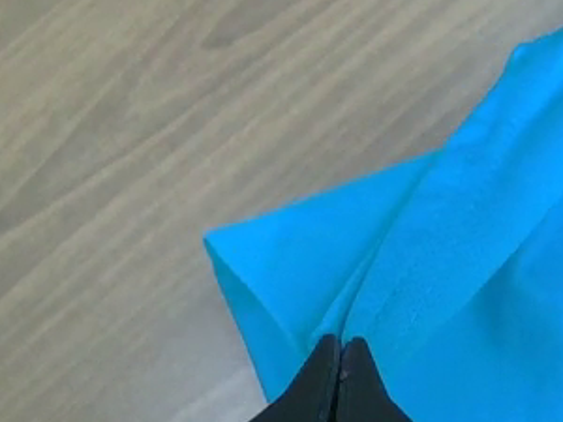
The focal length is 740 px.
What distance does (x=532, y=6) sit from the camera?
307 millimetres

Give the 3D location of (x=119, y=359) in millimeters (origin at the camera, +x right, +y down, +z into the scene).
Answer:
(-67, 62, 312)

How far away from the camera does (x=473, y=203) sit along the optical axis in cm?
28.8

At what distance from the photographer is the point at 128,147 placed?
323 millimetres

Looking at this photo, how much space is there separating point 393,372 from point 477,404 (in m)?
0.04

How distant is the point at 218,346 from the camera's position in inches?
12.08

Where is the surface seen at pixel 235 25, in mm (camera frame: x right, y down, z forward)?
(-19, -79, 323)

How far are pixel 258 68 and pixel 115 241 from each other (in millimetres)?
94

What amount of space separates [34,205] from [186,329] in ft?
0.28

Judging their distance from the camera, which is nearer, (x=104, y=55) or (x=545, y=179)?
(x=545, y=179)

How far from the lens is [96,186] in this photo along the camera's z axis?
0.32 meters

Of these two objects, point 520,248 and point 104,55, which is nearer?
point 520,248

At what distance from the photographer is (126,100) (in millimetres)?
326

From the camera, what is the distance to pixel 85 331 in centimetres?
31.6

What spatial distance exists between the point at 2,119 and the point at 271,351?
152 mm

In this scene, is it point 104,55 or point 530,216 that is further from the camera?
point 104,55

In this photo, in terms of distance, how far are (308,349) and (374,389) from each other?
186 mm

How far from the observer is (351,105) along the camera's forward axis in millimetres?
312

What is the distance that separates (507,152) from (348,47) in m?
0.08

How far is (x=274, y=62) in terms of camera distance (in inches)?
12.55

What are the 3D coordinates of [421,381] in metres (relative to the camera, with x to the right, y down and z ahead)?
(0.056, 0.068, 0.286)
